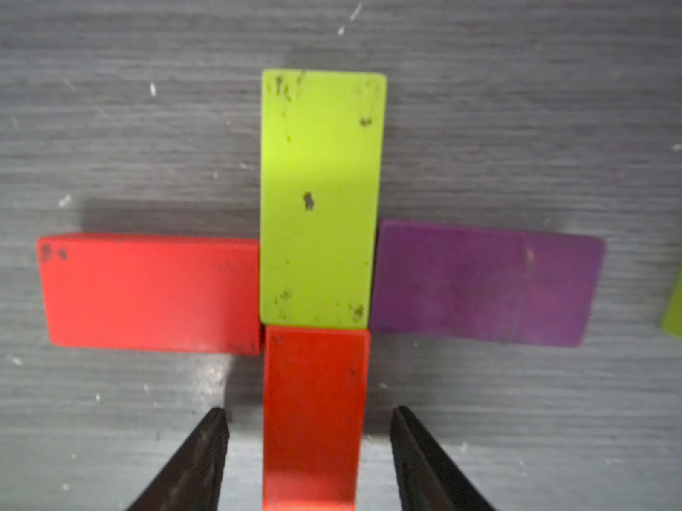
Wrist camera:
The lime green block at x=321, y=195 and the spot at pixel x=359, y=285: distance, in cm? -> 2.3
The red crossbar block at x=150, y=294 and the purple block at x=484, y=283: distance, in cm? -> 8.8
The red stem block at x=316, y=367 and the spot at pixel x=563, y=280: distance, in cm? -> 6.7
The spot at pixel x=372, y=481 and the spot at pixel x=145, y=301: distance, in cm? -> 9.4
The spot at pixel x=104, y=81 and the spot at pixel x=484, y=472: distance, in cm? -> 16.7
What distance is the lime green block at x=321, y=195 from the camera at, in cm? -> 6.9
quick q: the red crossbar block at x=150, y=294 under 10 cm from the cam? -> Yes.
